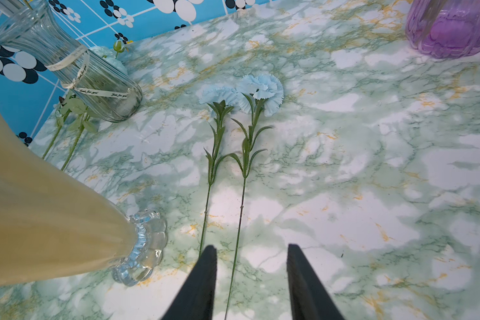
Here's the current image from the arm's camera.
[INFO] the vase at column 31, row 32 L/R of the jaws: Left
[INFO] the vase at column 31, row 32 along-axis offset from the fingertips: 29.1 cm
